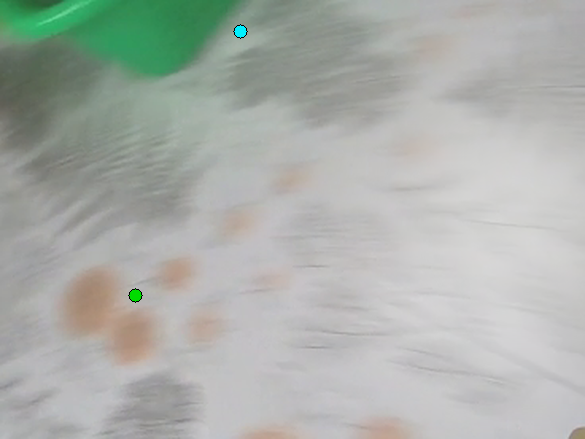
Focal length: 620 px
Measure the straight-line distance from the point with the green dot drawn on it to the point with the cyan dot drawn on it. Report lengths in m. I get 0.176 meters.
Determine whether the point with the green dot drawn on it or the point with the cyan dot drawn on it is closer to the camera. That would be the point with the green dot drawn on it.
